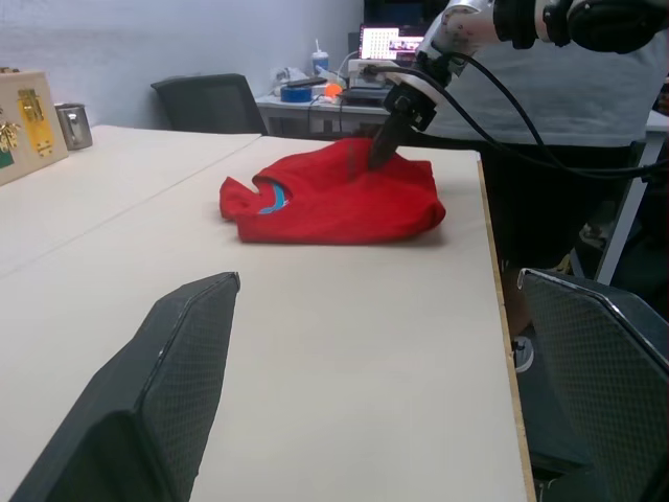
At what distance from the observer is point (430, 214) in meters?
0.392

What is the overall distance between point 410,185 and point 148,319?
0.429 meters

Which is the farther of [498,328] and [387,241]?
[387,241]

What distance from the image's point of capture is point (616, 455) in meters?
0.067

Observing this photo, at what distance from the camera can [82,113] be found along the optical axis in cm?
64.0

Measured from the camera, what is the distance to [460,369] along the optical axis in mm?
240

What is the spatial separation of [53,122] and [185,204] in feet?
0.899

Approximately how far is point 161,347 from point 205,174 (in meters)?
0.568

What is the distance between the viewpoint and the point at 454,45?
0.432 meters

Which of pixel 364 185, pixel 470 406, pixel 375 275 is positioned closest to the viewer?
pixel 470 406

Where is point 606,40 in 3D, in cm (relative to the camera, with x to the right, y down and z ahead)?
(23.3, -17.8, 34.4)

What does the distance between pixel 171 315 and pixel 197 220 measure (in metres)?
0.388

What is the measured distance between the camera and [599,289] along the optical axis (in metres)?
0.078

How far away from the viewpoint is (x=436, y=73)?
440mm

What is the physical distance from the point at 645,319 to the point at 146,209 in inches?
19.12

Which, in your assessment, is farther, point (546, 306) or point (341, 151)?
point (341, 151)

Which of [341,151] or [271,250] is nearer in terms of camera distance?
[271,250]

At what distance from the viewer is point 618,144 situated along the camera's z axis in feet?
2.513

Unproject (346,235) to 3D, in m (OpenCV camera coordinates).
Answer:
(0.013, -0.013, 0.383)

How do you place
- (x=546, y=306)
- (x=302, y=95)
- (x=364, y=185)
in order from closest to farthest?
(x=546, y=306) < (x=364, y=185) < (x=302, y=95)

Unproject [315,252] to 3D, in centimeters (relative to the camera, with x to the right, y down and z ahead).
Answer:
(-1.6, 0.2, 36.9)

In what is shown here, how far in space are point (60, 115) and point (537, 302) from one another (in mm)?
720

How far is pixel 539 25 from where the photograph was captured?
0.376 m
